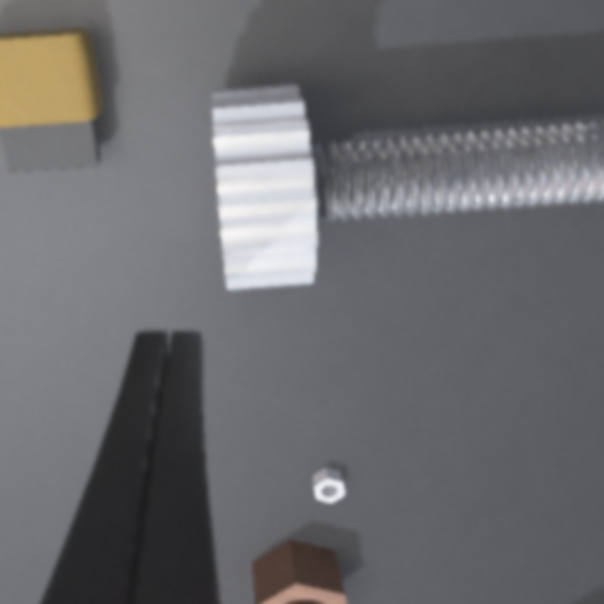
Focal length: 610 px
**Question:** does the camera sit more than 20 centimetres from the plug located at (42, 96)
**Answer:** no

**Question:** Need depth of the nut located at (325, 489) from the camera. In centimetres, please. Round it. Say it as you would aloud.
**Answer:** twenty-four centimetres

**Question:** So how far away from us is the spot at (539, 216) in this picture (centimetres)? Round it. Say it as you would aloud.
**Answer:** nineteen centimetres

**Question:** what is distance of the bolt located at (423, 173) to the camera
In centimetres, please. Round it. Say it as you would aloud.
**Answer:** fourteen centimetres

